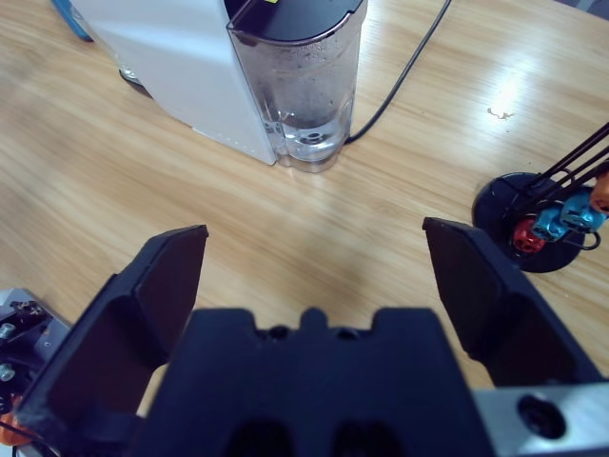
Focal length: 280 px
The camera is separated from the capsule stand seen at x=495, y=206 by 0.297 metres.
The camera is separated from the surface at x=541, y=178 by 0.269 metres.
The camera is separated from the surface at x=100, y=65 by 0.419 metres.
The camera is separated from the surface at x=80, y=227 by 0.342 metres.
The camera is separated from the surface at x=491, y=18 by 0.383 metres.
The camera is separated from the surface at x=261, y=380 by 0.046 metres.
